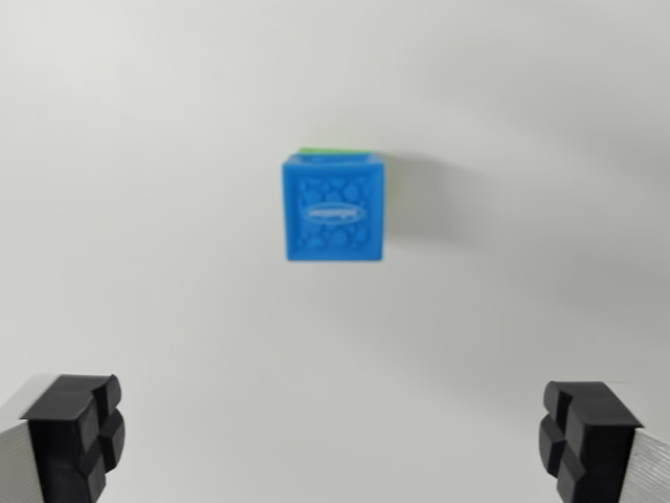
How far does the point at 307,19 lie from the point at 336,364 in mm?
252

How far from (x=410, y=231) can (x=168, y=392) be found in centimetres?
23.2

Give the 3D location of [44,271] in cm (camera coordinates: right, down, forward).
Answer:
(-22.3, 1.4, 39.8)

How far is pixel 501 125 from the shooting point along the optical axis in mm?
369

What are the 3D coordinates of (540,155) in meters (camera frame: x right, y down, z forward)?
(0.139, -0.069, 0.374)

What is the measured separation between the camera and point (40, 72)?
1.178 feet

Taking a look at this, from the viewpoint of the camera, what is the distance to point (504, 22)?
35.0 centimetres

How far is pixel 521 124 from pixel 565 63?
0.154 ft

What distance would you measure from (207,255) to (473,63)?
23.1cm

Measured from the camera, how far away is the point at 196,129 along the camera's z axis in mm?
369

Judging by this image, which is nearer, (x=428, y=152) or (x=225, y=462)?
(x=428, y=152)

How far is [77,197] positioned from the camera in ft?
1.255

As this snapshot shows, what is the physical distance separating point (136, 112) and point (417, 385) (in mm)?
291

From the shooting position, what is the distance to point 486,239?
39.1cm

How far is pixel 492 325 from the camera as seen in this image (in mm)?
410

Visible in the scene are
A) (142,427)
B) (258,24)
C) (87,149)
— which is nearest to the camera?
(258,24)

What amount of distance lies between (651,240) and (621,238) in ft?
0.074

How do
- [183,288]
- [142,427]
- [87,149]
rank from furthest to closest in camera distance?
1. [142,427]
2. [183,288]
3. [87,149]

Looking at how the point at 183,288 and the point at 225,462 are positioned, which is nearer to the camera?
the point at 183,288

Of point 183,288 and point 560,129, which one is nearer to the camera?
point 560,129

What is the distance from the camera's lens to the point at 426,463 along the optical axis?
1.458ft

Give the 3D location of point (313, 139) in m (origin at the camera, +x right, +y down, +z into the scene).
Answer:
(-0.021, -0.079, 0.371)

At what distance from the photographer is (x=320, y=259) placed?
288 mm
